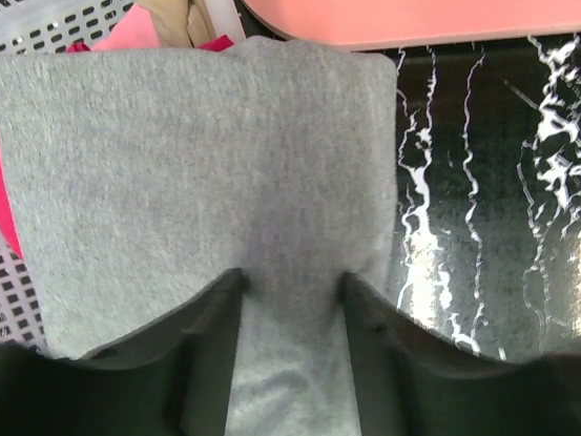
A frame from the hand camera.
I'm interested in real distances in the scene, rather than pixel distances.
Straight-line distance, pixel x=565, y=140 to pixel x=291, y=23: 21.2 centimetres.
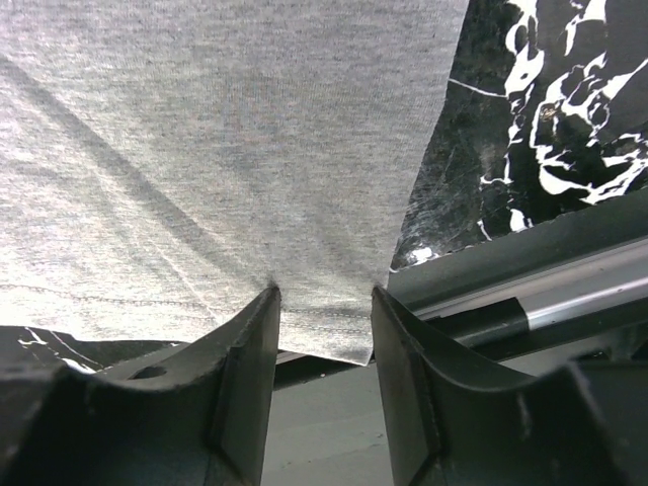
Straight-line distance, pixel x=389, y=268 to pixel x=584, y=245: 8.6 centimetres.
